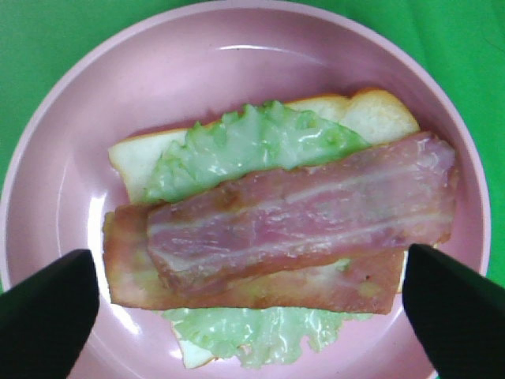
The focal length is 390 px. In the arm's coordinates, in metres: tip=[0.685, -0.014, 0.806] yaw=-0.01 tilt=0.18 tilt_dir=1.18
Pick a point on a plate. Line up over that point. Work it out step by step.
Plate: at (190, 63)
Where the gripper would land: (241, 226)
Error right in the picture ~ -0.023 m
Error up in the picture ~ 0.068 m
Picture right, in the arm's axes = (cos(yaw), sin(yaw)) = (cos(-0.01), sin(-0.01)) = (1.000, -0.010)
Picture up, in the arm's axes = (-sin(yaw), cos(yaw)) = (0.010, 1.000)
Move = error right * picture right + error up * picture up = -0.023 * (1.000, -0.010) + 0.068 * (0.010, 1.000) = (-0.022, 0.068) m
New position = tip + move = (0.685, -0.014) + (-0.022, 0.068) = (0.663, 0.054) m
Length of the move = sqrt((-0.022)**2 + 0.068**2) = 0.071 m
Lined up to begin with (within 0.02 m)? 0.071 >= 0.02, so no
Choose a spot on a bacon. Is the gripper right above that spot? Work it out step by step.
Bacon: at (265, 223)
Where the gripper would land: (241, 226)
Error right in the picture ~ 0.010 m
Error up in the picture ~ 0.001 m
Picture right, in the arm's axes = (cos(yaw), sin(yaw)) = (cos(-0.01), sin(-0.01)) = (1.000, -0.010)
Picture up, in the arm's axes = (-sin(yaw), cos(yaw)) = (0.010, 1.000)
Move = error right * picture right + error up * picture up = 0.010 * (1.000, -0.010) + 0.001 * (0.010, 1.000) = (0.010, 0.001) m
New position = tip + move = (0.685, -0.014) + (0.010, 0.001) = (0.695, -0.013) m
Length of the move = sqrt(0.010**2 + 0.001**2) = 0.010 m
Lined up (within 0.02 m)? 0.010 < 0.02, so yes
